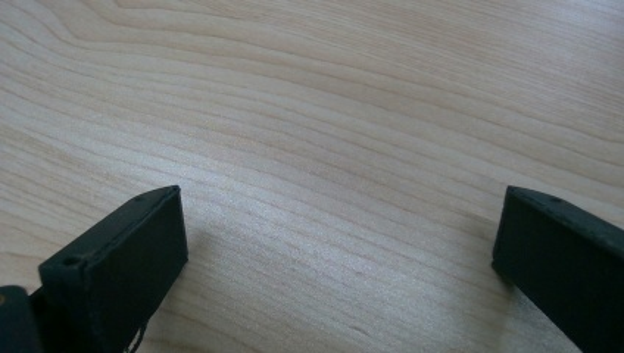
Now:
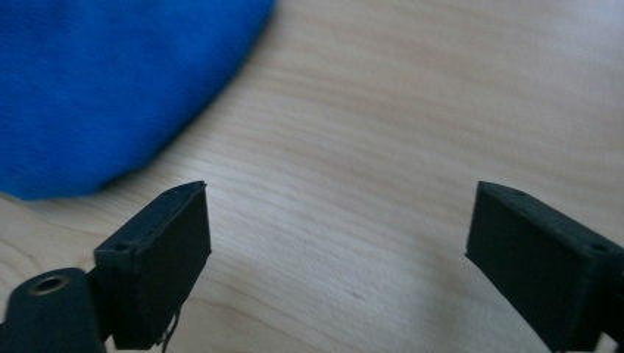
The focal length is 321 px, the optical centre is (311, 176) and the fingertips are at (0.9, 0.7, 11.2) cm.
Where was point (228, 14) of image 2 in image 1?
out of view
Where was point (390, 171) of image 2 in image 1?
[395, 170]
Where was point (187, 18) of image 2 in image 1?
out of view
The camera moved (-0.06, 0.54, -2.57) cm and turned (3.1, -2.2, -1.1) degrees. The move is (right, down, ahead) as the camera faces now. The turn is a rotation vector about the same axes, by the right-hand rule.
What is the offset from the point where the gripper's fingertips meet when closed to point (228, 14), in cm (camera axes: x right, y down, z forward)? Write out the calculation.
Same point in image 1: out of view, so can't triangulate
Estimated depth ≈ 16.2 cm
Right of the camera = (x − centre x) × depth ÷ focal length = (228 − 311) × 16.2 ÷ 321 = -4.2 cm
Down from the camera = (y − centre y) × depth ÷ focal length = (14 − 176) × 16.2 ÷ 321 = -8.2 cm
From the fingertips = (right, down, depth) − fingertips = (-4.2, -8.2, 16.2) − (0.9, 0.7, 11.2) = (-5.1, -8.9, 5.0) cm
If I closed now, would that point be between the fingertips? no
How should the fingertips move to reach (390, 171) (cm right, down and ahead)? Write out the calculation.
Same point in image 1: (395, 170)
Lens distortion: small
With the camera's turn undone = (395, 170) rotated by (-3.1, 2.2, 1.1) degrees = (408, 189)
Parallax in x = 408 − 390 = 18 px
Pixels from centre = 408 − 311 = 97 px
Depth = (focal length × move right − pixels from centre × move ahead) ÷ parallax = (321 × (-0.06) − 97 × (-2.57)) ÷ 18 = (-19.26 − (-249.29)) ÷ 18 = 230.03 ÷ 18 = 12.8 cm
Right of the camera = (x − centre x) × depth ÷ focal length = (390 − 311) × 12.8 ÷ 321 = 3.2 cm
Down from the camera = (y − centre y) × depth ÷ focal length = (171 − 176) × 12.8 ÷ 321 = -0.2 cm
From the fingertips = (right, down, depth) − fingertips = (3.2, -0.2, 12.8) − (0.9, 0.7, 11.2) = (2.3, -0.9, 1.6) cm
If I closed now, would that point be between the fingertips? no
